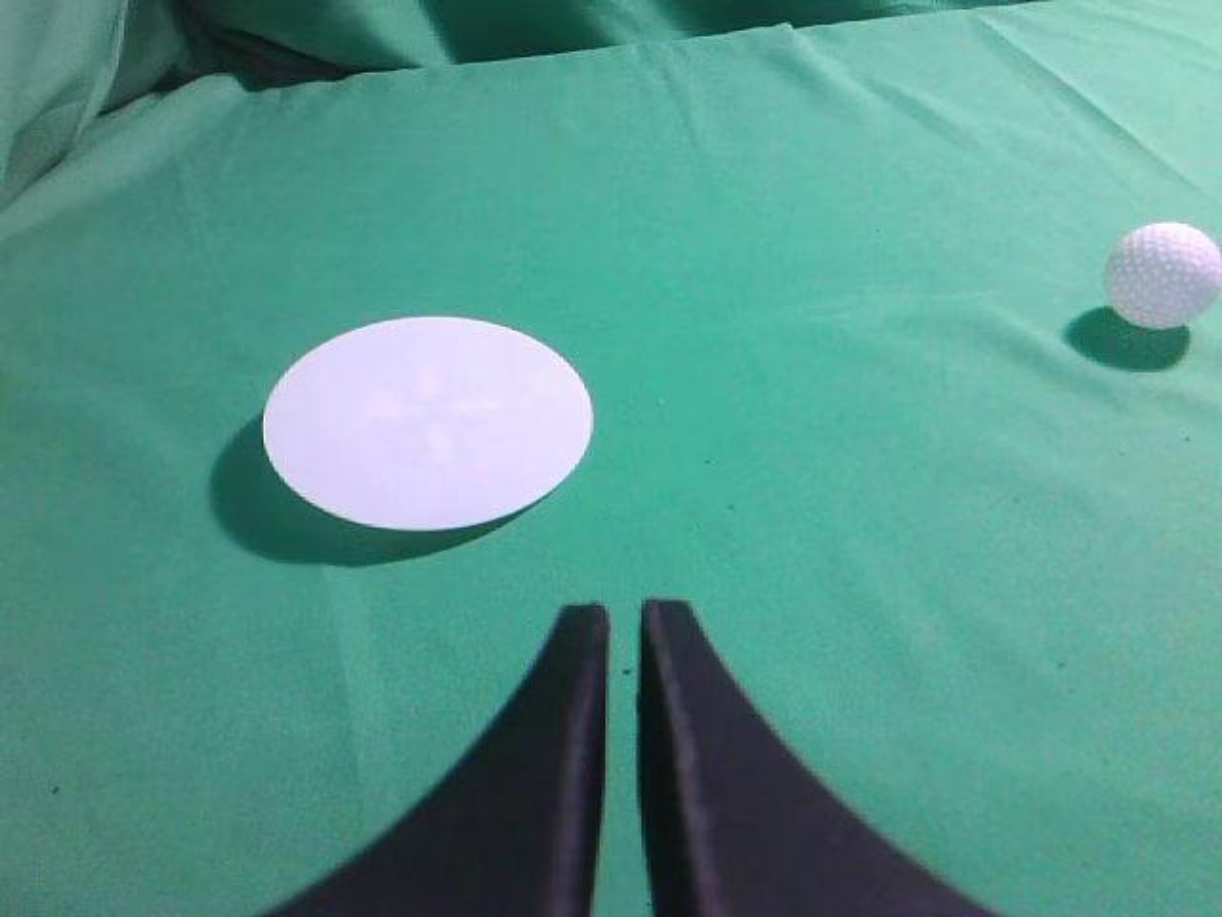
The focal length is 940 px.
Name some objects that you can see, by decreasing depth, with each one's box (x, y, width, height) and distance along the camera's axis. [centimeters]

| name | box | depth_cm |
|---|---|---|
| white golf ball | [1106, 224, 116, 107] | 34.3 |
| white round plate | [263, 317, 329, 214] | 34.1 |

